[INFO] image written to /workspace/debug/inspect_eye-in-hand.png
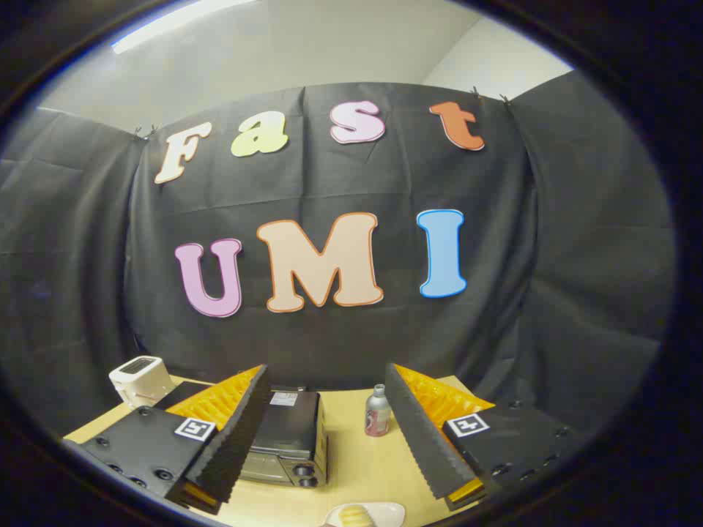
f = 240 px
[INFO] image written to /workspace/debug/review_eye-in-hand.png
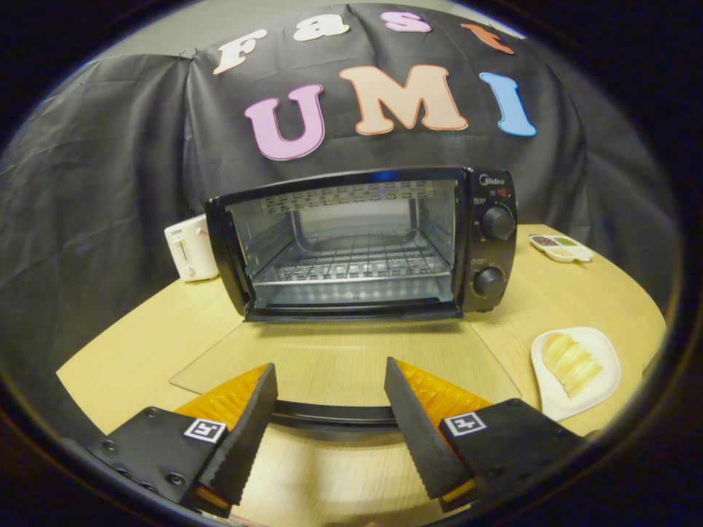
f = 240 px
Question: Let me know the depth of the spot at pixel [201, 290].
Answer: 46.3 centimetres

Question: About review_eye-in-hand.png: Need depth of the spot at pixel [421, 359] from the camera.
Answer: 22.7 centimetres

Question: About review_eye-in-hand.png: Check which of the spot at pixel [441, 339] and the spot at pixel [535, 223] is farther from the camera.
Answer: the spot at pixel [535, 223]

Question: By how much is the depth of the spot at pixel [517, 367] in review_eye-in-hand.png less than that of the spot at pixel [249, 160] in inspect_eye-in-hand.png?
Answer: 52.6 centimetres

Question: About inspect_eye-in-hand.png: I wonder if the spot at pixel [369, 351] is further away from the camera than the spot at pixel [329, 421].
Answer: yes

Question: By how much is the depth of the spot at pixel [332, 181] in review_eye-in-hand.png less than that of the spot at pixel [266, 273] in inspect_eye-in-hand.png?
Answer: 48.1 centimetres

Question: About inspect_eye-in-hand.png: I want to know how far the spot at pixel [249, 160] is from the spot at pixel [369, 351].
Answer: 84.0 centimetres

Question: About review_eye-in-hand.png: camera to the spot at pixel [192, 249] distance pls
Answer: 47.6 centimetres

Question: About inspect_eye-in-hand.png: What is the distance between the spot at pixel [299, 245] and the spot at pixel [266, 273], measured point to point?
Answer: 14.3 centimetres

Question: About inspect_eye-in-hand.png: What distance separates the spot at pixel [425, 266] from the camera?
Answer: 69.6 centimetres

